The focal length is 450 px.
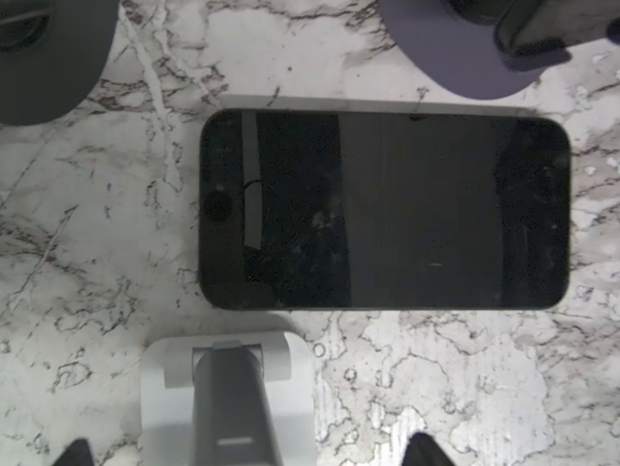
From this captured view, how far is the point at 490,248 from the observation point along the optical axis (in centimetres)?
19.1

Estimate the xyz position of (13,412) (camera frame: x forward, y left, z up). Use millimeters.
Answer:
(161, 115, -65)

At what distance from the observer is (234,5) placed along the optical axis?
173 mm

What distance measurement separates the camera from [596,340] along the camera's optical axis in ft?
0.683

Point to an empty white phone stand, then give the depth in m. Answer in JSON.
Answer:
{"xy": [227, 422], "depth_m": 0.115}

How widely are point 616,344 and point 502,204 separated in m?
0.075

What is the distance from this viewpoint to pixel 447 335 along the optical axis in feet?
0.642

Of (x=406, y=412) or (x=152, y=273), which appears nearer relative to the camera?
(x=152, y=273)

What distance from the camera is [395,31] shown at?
0.186 metres

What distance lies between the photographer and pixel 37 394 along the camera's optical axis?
6.42 inches

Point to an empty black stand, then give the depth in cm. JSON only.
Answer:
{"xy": [12, 4], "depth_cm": 11.1}

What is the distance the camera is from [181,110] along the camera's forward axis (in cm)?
17.0

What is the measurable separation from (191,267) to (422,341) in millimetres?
97

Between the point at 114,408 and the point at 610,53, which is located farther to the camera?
the point at 610,53

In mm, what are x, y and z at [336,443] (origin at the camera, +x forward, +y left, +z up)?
(188, -9, -78)

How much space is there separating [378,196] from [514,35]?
0.222 ft

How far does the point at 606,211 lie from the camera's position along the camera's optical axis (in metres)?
0.207

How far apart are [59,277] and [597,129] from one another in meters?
0.226

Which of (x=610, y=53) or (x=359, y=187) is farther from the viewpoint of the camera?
(x=610, y=53)
